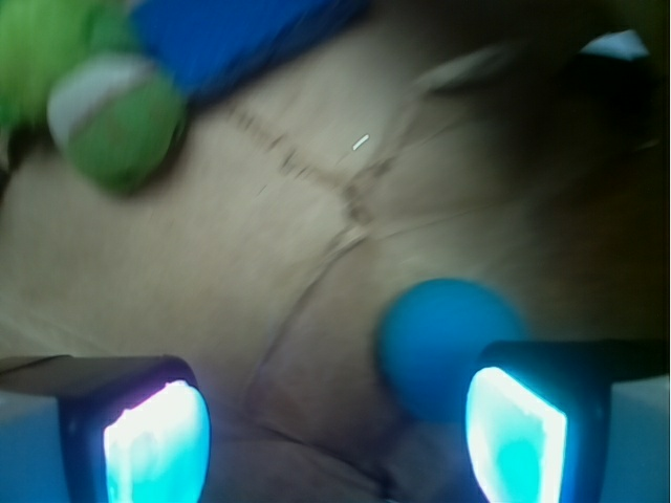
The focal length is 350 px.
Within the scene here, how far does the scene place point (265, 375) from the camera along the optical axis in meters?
0.11

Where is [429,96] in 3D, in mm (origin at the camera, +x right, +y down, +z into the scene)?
(35, -51, 108)

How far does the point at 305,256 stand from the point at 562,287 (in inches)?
3.43

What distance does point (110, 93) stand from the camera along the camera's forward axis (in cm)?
7.9

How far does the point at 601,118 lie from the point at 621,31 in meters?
0.03

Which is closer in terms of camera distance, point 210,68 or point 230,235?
point 210,68

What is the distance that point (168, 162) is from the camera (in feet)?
0.36

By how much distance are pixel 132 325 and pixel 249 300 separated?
0.04 meters

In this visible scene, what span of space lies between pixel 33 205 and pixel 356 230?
10.6 centimetres

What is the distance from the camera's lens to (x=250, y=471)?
0.380 feet

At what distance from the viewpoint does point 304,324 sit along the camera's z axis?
0.373ft

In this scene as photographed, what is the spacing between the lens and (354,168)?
4.50 inches

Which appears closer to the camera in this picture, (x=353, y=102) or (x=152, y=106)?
(x=152, y=106)

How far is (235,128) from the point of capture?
0.364 feet

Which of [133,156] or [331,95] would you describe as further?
[331,95]

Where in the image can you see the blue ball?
(445,335)

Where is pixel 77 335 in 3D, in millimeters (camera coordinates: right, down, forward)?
(-80, 26, 110)

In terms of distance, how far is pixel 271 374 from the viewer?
113 mm
